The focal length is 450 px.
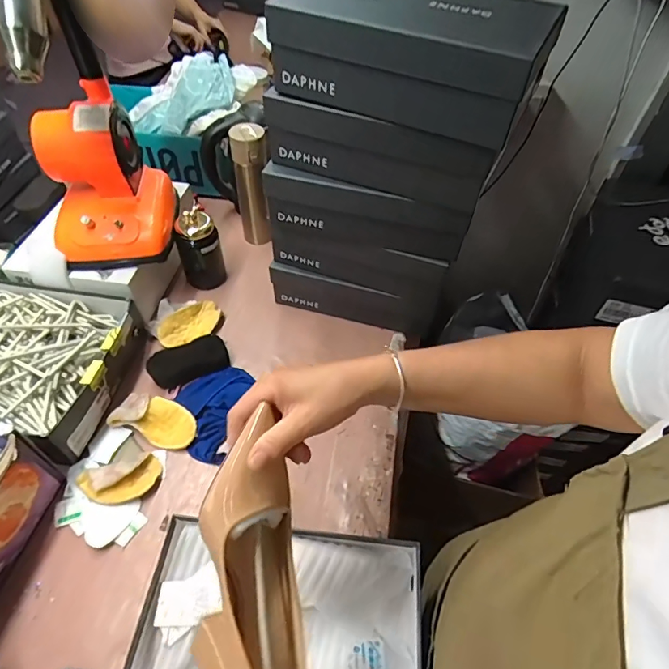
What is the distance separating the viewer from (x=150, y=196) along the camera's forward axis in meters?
0.776

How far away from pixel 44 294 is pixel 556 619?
0.826 metres

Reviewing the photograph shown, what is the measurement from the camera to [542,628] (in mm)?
263

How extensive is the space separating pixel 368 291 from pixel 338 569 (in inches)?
16.80

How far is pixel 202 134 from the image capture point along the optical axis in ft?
3.046

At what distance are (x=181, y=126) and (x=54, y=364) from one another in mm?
562

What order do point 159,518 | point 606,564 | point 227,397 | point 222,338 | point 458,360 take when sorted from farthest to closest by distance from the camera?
point 222,338
point 227,397
point 159,518
point 458,360
point 606,564

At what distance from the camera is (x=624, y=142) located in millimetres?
843

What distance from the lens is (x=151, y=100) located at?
3.317 ft

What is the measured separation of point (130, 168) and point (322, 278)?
36.4 cm

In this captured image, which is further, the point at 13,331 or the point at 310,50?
the point at 13,331

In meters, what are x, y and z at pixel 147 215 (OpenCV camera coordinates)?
(-0.317, -0.202, 0.764)

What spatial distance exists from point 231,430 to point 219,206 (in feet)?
2.544

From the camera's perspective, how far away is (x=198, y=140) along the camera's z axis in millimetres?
945

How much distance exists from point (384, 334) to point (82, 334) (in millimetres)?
515

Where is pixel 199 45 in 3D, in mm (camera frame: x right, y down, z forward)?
(-425, -910, 1426)

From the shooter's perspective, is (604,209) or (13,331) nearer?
(13,331)

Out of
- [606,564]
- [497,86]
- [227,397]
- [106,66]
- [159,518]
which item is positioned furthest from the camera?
[106,66]

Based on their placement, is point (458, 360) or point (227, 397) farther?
point (227, 397)

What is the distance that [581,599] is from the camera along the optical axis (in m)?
0.245

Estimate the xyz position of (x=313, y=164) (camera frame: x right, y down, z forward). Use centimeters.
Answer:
(-2.8, -23.3, 62.2)

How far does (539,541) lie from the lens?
305mm

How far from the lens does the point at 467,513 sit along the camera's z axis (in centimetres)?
102.8
